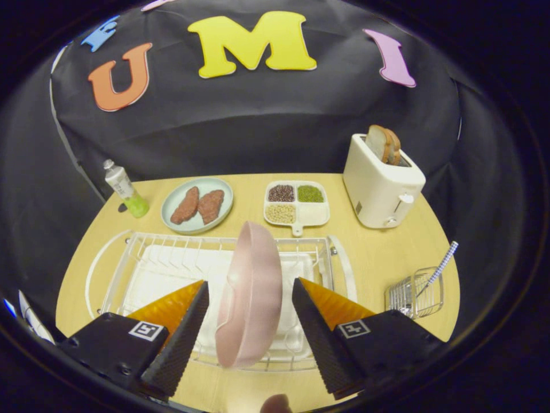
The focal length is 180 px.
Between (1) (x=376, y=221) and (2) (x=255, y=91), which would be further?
(2) (x=255, y=91)

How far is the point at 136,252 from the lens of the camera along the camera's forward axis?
1.116ft

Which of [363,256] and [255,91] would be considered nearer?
[363,256]

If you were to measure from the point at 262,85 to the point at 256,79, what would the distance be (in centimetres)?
3.0

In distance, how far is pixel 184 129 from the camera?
0.516 m

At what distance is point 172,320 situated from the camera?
73 mm

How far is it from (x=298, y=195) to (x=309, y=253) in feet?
0.650

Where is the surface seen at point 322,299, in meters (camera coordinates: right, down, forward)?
(0.035, 0.072, 0.109)

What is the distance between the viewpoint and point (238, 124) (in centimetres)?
52.7

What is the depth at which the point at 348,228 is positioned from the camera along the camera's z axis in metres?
0.414

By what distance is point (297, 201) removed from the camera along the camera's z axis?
18.58 inches

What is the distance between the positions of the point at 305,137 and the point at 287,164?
0.431 feet

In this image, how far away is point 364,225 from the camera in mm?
418

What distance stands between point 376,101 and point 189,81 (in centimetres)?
61.5

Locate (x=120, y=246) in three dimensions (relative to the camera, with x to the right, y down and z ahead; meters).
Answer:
(-0.426, 0.127, 0.367)

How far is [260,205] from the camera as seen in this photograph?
48.3cm

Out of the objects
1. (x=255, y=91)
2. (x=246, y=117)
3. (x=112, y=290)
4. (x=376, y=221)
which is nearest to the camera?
(x=112, y=290)

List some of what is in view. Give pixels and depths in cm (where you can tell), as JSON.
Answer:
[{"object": "green cap", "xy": [139, 207], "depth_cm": 43.7}, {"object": "pink plate", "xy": [250, 295]}, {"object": "light wooden table", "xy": [372, 252], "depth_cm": 35.8}, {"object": "white wire dish rack", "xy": [154, 258]}, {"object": "white divided tray", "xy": [296, 207], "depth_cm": 45.5}, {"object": "spoon", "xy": [440, 267]}]
